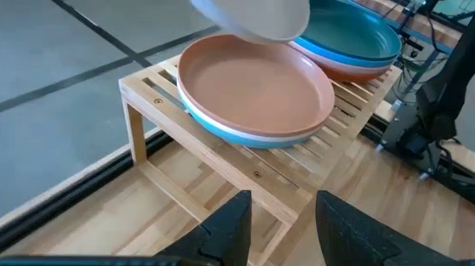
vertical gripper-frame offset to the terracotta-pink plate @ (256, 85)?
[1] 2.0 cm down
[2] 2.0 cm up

2

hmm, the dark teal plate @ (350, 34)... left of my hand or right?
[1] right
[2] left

1

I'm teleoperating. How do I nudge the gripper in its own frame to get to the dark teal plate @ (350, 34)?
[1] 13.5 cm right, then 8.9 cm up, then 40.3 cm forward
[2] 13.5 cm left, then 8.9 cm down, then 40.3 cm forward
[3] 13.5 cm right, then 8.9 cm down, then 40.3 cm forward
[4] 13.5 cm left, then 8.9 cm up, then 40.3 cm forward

1

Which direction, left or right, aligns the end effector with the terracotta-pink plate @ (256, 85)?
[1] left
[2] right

1

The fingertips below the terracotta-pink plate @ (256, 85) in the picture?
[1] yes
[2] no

1

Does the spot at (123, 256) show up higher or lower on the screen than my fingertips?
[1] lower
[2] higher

1

